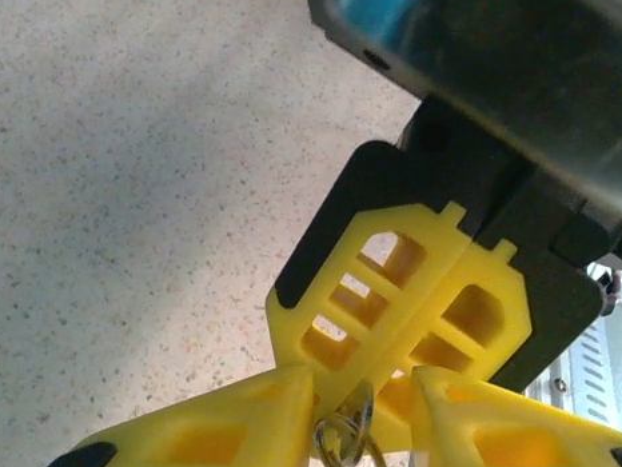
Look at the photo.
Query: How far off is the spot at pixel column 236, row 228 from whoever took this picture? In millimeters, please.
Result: Close to 338 mm.
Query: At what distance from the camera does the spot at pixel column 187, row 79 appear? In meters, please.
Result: Its depth is about 0.403 m.
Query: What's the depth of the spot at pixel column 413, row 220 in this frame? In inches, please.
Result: 3.6 in or so.
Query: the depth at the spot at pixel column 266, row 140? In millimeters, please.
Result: Approximately 395 mm.
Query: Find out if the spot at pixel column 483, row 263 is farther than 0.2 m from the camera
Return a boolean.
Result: False
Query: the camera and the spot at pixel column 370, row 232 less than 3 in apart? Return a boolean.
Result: False
